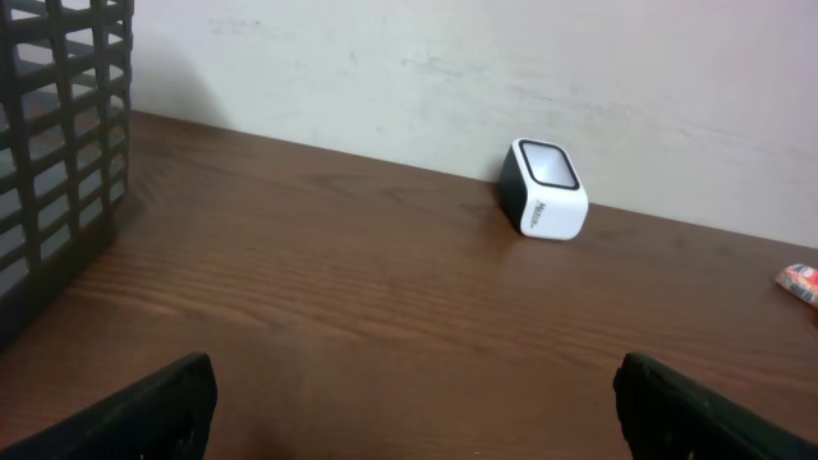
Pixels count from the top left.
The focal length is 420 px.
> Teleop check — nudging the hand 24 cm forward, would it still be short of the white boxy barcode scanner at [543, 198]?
Yes.
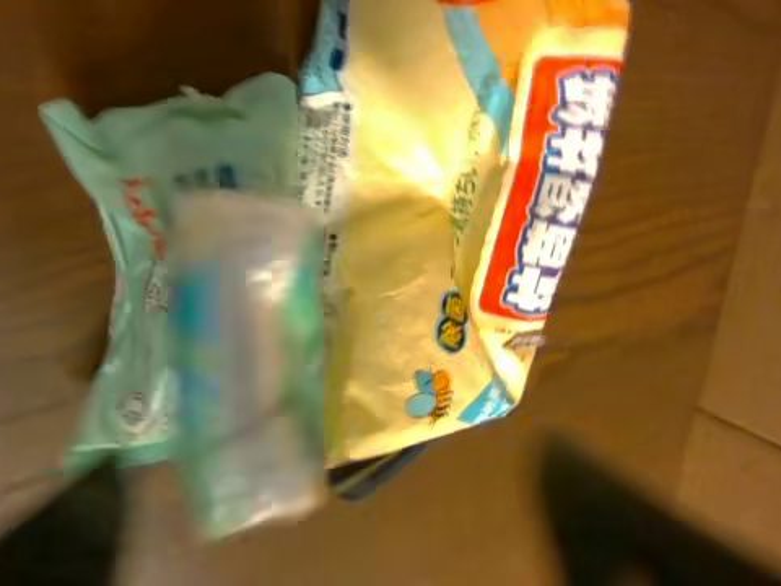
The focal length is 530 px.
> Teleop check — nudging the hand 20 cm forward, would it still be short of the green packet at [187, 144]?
No.
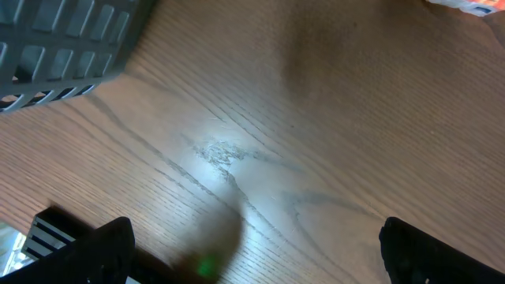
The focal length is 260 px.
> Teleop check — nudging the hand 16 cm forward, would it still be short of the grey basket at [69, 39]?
No.
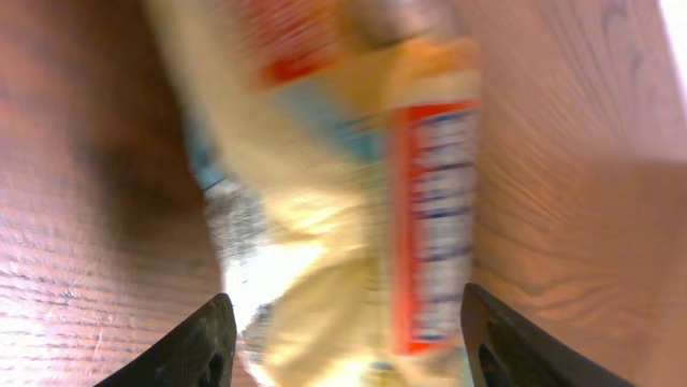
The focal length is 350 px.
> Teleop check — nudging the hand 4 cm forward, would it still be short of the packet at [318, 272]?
Yes.
